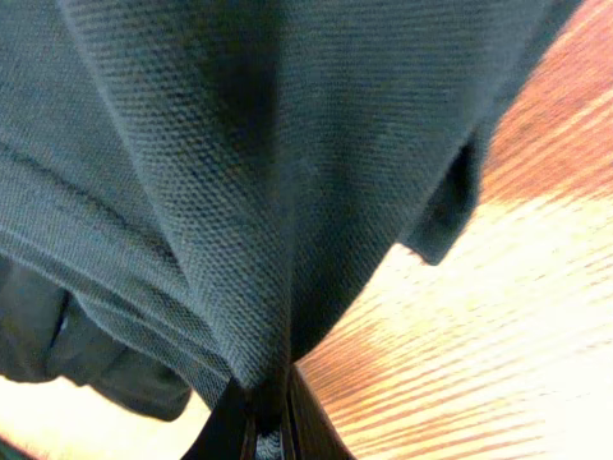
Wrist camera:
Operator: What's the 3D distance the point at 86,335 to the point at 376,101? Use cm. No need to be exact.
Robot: 14cm
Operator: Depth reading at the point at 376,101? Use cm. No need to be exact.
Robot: 8cm
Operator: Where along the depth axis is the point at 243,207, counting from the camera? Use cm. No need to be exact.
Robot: 7cm
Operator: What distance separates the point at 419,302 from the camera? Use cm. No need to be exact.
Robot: 14cm
